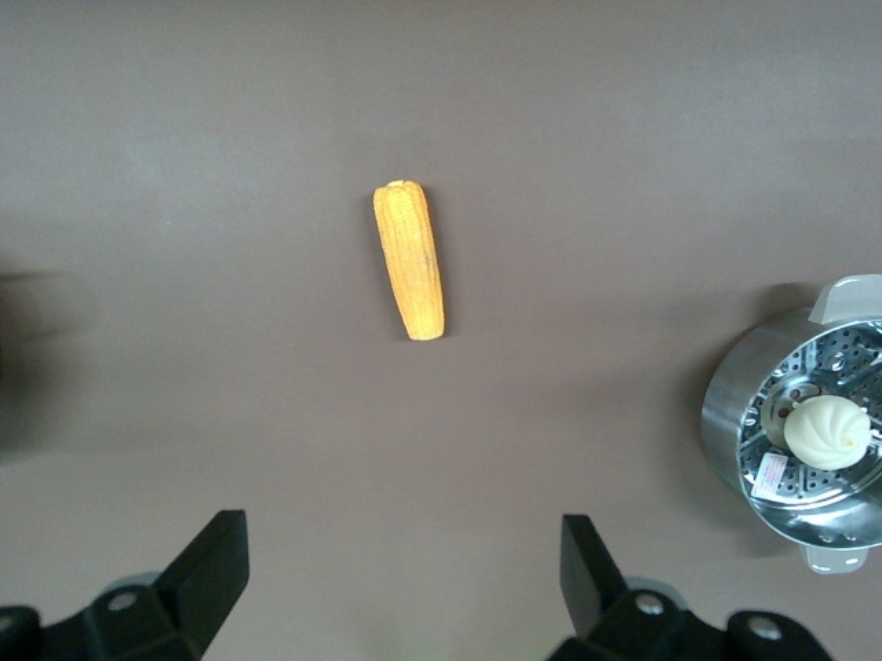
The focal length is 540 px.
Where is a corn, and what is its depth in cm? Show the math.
Position in the image: (400, 203)
Edge pixels: (395, 182), (429, 338)
Size in the image = sqrt((429 - 395)**2 + (338 - 182)**2) = 160 px
True size ~ 15.3 cm
Distance from the camera = focal length * true size / size in the image = 540 * 15.3 / 160 = 51.6 cm
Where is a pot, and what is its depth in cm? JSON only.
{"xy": [822, 350], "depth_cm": 57.2}
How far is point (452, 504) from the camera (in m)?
0.611
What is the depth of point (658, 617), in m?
0.100
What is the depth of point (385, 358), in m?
0.572
